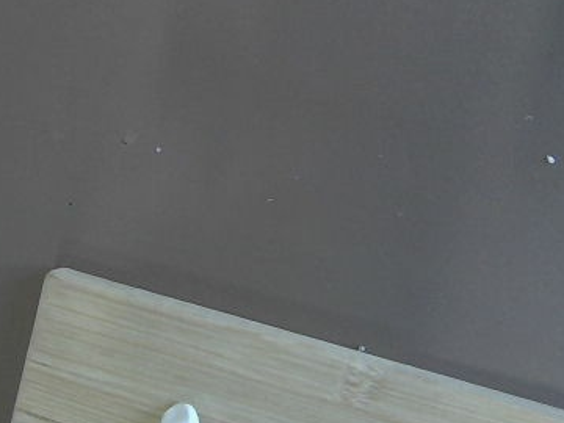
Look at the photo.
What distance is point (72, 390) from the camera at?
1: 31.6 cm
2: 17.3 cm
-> 1
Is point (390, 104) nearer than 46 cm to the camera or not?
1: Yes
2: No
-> 1
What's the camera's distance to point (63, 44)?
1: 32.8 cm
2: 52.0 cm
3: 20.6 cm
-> 1
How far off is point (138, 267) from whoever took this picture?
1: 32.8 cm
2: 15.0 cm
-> 1
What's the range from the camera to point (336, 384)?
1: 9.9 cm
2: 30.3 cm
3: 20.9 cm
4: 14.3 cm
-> 2
